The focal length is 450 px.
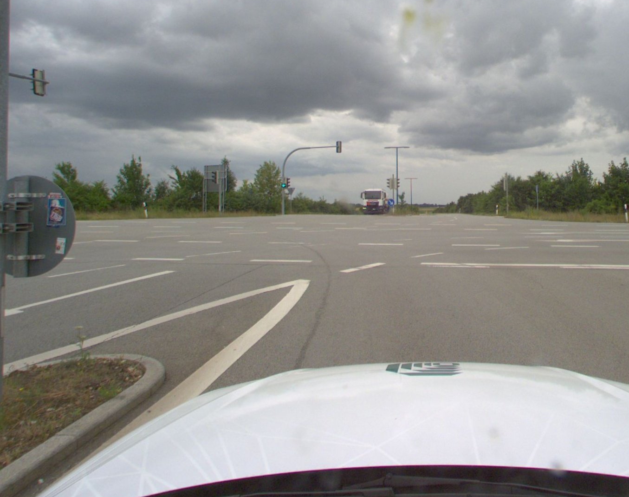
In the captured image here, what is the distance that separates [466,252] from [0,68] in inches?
401

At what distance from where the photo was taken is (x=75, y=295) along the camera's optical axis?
824cm

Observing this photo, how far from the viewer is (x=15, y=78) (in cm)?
373

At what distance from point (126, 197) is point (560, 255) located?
38894 millimetres

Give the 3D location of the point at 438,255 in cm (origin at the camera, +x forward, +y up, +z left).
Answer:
(1110, -21, -315)

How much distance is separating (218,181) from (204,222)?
22.1 feet

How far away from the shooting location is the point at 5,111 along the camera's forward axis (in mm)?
3665

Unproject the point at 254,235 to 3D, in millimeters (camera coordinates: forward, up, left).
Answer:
(18469, 550, 2133)

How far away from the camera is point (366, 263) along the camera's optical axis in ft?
33.7

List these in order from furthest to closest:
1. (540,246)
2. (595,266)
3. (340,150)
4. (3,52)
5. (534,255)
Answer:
(340,150)
(540,246)
(534,255)
(595,266)
(3,52)

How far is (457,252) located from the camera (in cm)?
1160

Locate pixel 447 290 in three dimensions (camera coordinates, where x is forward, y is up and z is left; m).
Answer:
(7.13, -0.68, -2.17)

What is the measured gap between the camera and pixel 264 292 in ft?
24.7

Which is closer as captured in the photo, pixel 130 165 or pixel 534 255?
pixel 534 255

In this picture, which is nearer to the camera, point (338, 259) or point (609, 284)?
point (609, 284)

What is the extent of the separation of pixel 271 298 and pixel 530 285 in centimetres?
424

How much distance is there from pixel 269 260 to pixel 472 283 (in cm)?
525

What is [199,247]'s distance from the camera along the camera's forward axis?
1463cm

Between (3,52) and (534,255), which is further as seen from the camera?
(534,255)

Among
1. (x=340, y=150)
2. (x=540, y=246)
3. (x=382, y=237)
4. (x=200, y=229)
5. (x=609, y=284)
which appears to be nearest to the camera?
(x=609, y=284)

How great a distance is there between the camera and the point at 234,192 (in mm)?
46552

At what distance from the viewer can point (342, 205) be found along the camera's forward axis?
7613cm

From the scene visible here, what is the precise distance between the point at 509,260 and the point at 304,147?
32688 millimetres
